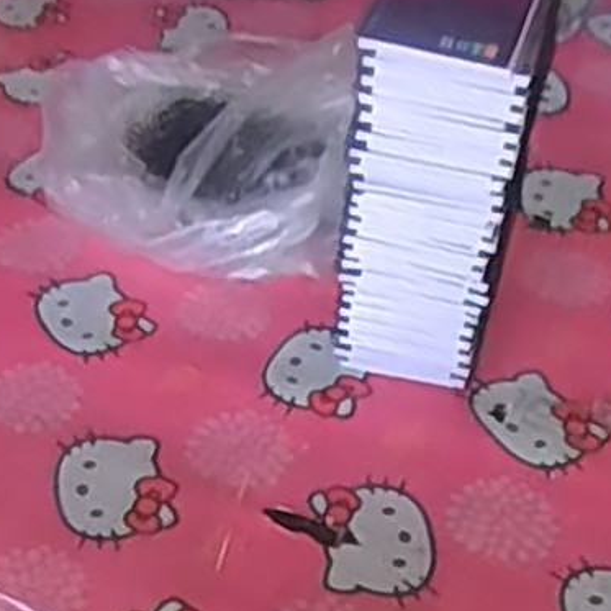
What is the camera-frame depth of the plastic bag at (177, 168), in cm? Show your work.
Edges: (38, 155), (347, 153)
True span parallel to the image plane: about 23.7 cm
Span in pixels = sqrt((347 - 38)^2 + (155 - 153)^2) = 309 px
Focal length: about 1160 px
Distance = focal length * true span / span in pixels = 1160 * 23.7 / 309 = 89.0 cm
